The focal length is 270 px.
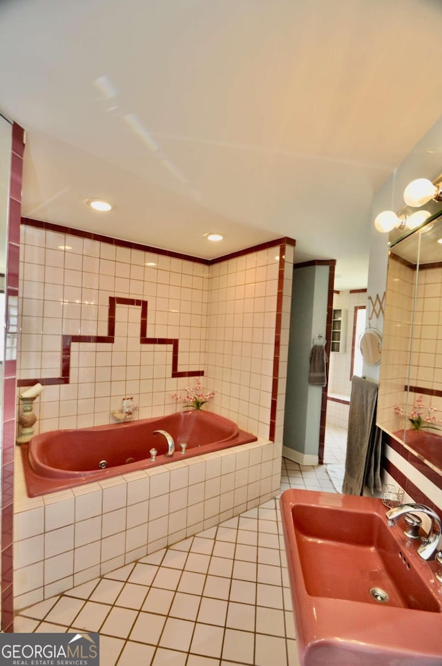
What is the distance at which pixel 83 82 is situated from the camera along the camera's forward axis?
93cm

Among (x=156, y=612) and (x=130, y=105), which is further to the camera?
(x=156, y=612)

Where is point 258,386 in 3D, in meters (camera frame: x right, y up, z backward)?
(0.36, -0.51, -2.55)

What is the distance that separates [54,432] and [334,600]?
2.32m

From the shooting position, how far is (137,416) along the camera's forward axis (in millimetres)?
2791

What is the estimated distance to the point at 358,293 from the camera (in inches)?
180

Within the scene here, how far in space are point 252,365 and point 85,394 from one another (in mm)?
1602

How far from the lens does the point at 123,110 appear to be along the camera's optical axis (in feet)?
3.43

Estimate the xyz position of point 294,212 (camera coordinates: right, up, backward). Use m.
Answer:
(0.52, 0.86, -1.90)

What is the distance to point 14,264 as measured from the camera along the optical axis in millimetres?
1188

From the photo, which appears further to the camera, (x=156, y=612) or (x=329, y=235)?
(x=329, y=235)

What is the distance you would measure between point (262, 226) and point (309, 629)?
7.27ft

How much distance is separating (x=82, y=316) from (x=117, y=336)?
1.19 feet

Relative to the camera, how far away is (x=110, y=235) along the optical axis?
2.57 metres

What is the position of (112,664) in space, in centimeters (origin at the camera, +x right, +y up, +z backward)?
(-48, -146, -118)

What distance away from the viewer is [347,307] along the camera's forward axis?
184 inches

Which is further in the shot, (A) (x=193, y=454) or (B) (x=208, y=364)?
(B) (x=208, y=364)

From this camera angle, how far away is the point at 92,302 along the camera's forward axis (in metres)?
2.53

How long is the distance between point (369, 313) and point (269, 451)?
4.98ft

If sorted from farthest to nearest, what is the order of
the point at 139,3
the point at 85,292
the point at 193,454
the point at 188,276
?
the point at 188,276 → the point at 85,292 → the point at 193,454 → the point at 139,3

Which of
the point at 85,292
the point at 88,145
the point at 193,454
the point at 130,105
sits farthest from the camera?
the point at 85,292

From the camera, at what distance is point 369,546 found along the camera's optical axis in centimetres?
109

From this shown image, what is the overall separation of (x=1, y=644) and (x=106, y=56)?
7.68 ft
